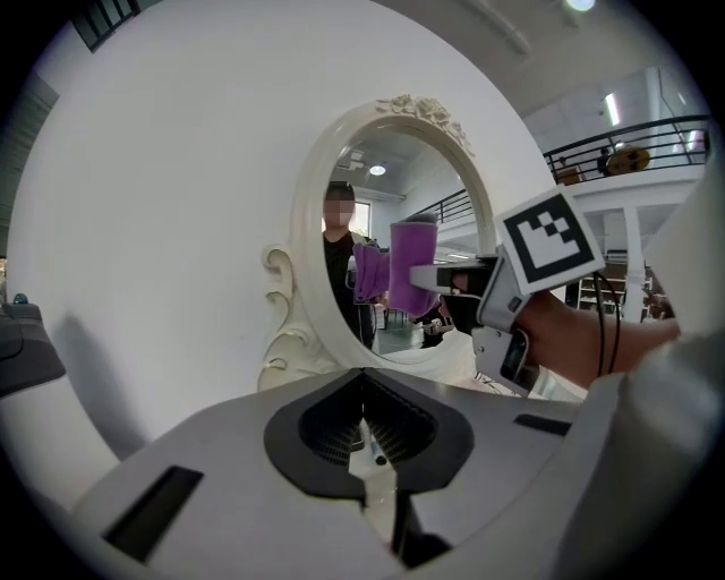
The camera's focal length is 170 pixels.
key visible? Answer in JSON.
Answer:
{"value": false}
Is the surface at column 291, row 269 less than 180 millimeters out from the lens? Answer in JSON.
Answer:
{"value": false}
